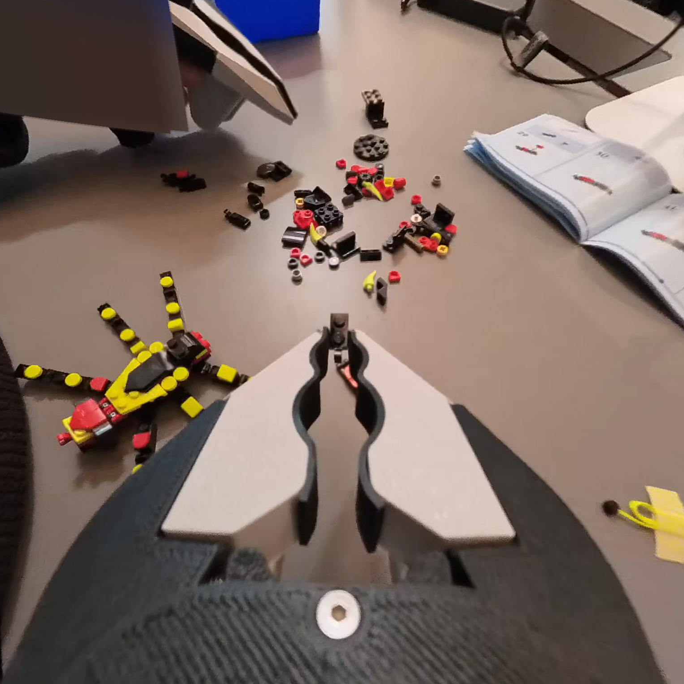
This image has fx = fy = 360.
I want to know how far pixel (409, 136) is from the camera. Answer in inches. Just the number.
14

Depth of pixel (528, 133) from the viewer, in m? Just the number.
0.34

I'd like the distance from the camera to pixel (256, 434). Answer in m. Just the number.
0.08

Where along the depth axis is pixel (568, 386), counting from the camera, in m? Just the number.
0.22

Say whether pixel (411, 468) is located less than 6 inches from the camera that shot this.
yes

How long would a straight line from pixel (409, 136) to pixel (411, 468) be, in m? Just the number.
0.35

